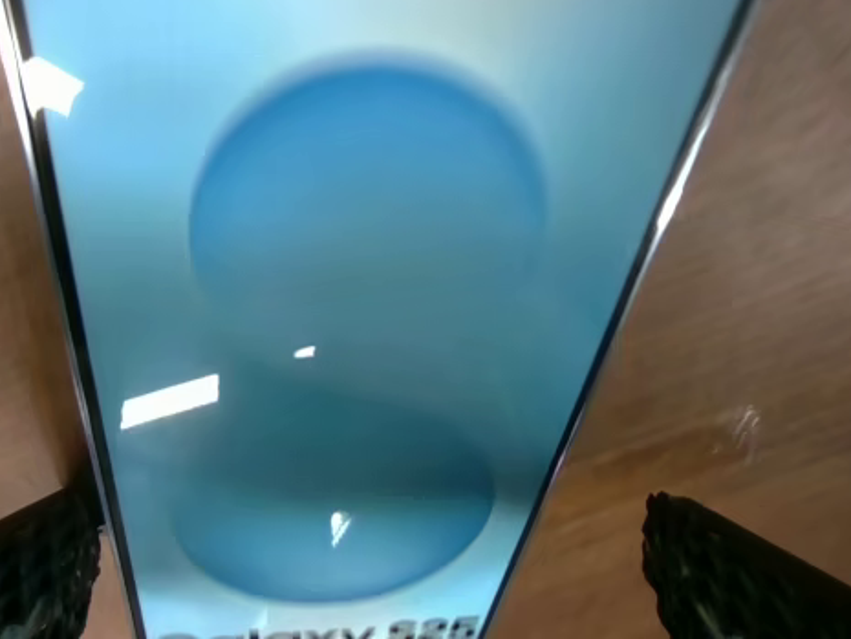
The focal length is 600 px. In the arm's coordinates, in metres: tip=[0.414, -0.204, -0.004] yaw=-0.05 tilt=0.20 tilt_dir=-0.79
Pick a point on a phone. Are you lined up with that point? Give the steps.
Phone: at (363, 163)
Where the gripper would land: (376, 520)
Offset right in the picture ~ -0.002 m
Offset up in the picture ~ 0.059 m
Picture right, in the arm's axes = (cos(yaw), sin(yaw)) = (cos(-0.05), sin(-0.05)) = (0.999, -0.050)
Picture up, in the arm's axes = (-sin(yaw), cos(yaw)) = (0.050, 0.999)
Move = offset right * picture right + offset up * picture up = -0.002 * (0.999, -0.050) + 0.059 * (0.050, 0.999) = (0.001, 0.059) m
Goal = tip + move = (0.414, -0.204) + (0.001, 0.059) = (0.415, -0.145) m
Length of the move = sqrt(0.001**2 + 0.059**2) = 0.059 m
Lined up (within 0.02 m)? 0.059 >= 0.02, so no
